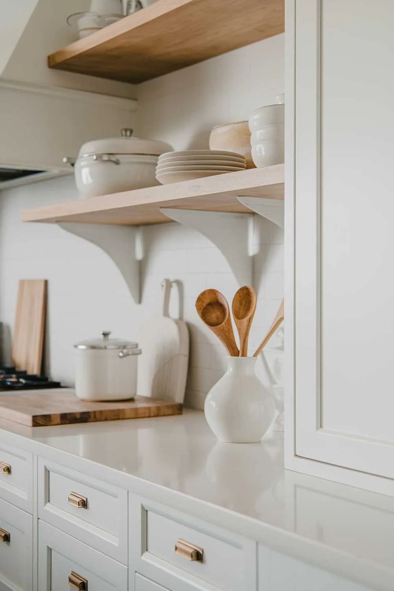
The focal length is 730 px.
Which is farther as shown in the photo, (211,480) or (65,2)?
(65,2)

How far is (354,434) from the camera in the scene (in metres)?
1.32

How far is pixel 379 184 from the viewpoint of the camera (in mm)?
1267

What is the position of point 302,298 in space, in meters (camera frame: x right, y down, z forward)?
(0.20, 0.01, 1.41)

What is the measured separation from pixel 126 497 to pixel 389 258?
2.32 ft

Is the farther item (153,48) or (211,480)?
(153,48)

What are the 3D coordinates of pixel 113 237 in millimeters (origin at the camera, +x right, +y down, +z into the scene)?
(-295, -204, 2566)

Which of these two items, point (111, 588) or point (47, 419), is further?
point (47, 419)

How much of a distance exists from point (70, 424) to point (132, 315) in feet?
2.24

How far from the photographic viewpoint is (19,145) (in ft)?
7.97

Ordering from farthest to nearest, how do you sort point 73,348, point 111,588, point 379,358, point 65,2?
point 73,348
point 65,2
point 111,588
point 379,358

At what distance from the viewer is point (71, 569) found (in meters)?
1.66

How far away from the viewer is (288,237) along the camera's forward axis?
4.73 ft

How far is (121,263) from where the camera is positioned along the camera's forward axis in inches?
101

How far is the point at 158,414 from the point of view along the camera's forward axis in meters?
2.17

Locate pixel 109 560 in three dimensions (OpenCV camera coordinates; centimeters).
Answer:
(-18, 55, 152)

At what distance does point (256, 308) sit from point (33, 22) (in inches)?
48.6

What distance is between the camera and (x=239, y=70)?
217 cm

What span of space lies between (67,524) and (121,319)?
1115 mm

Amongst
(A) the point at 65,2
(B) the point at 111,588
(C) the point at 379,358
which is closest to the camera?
(C) the point at 379,358

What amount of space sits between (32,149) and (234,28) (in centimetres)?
83

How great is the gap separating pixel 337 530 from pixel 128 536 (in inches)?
20.7

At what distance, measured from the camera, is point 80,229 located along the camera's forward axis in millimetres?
2496
